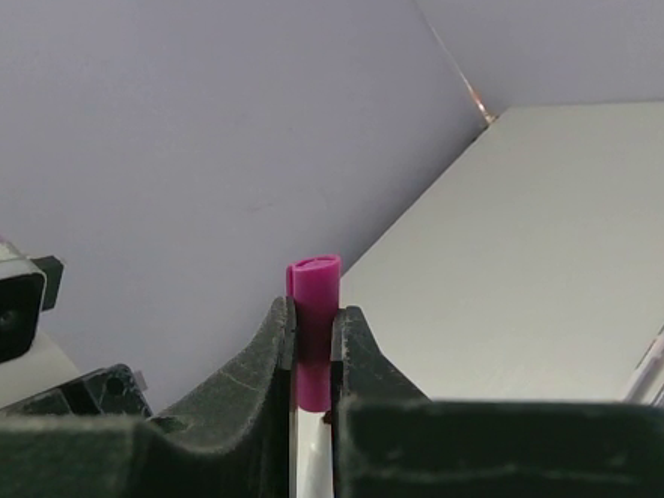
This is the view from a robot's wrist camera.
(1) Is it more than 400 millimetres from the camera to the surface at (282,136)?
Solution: yes
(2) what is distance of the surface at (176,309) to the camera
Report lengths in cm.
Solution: 79.0 centimetres.
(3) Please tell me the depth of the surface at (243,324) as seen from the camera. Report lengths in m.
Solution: Approximately 0.835 metres.
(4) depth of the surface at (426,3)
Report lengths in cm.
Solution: 85.7 centimetres, roughly.
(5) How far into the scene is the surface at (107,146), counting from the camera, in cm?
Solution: Depth: 71.8 centimetres.
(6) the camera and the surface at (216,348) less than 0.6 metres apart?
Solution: no
